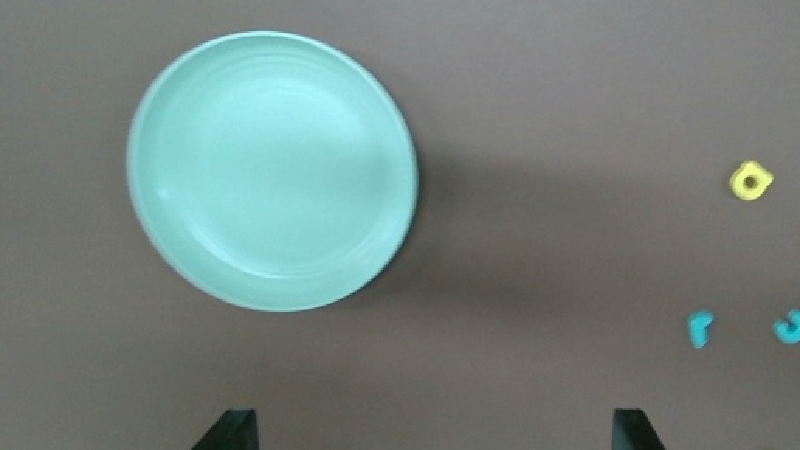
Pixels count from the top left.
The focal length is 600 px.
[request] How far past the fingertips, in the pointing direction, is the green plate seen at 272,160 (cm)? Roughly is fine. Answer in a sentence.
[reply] Counting only the direction the gripper points, the green plate seen at 272,160 is ahead of the jaw tips by 27 centimeters.
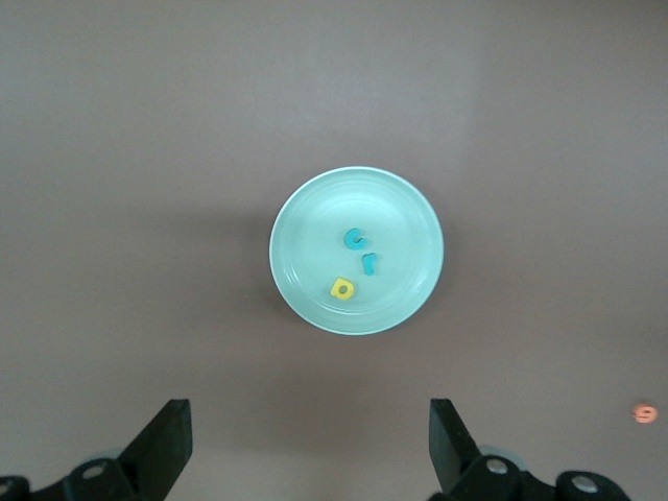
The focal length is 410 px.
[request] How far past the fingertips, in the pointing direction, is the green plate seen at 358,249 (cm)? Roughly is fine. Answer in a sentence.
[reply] Counting only the direction the gripper points, the green plate seen at 358,249 is ahead of the jaw tips by 32 centimeters.
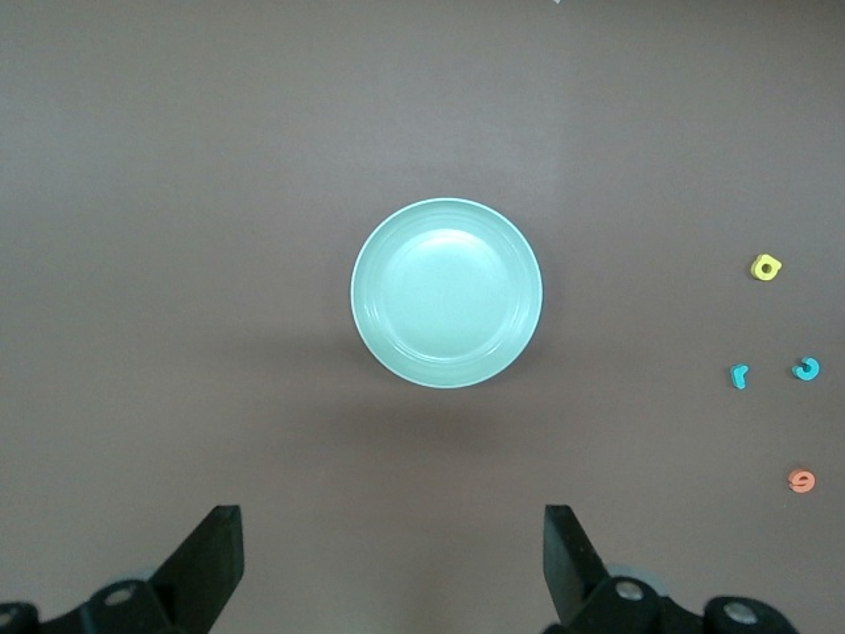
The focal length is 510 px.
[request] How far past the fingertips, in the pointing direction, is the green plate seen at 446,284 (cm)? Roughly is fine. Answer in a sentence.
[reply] Counting only the direction the gripper points, the green plate seen at 446,284 is ahead of the jaw tips by 39 centimeters.
